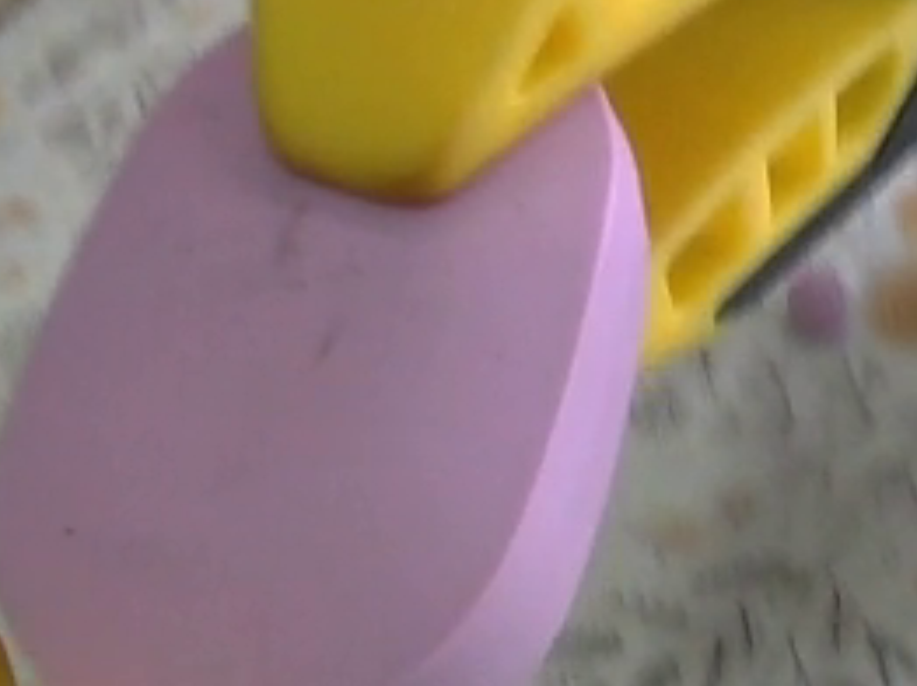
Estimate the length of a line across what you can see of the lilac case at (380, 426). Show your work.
True span ≈ 4.2 cm
Endpoints: (25, 370), (616, 464)
Span in pixels = sqrt((616 - 25)^2 + (464 - 370)^2) = 598 px
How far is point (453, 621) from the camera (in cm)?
8.2
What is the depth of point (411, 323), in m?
0.090
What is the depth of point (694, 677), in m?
0.317
